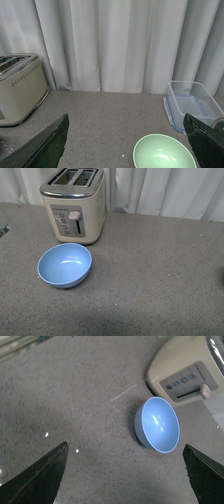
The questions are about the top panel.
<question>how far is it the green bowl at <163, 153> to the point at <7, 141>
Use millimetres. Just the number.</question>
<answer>456</answer>
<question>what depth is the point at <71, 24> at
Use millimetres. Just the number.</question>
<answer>519</answer>
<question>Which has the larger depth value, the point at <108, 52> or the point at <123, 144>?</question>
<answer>point at <108, 52></answer>
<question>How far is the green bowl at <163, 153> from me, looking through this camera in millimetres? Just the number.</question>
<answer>366</answer>
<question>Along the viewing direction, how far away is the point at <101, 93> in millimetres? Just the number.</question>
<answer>637</answer>
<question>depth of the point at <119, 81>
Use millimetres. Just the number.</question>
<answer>613</answer>
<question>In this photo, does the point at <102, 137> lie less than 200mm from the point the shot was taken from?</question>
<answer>No.</answer>
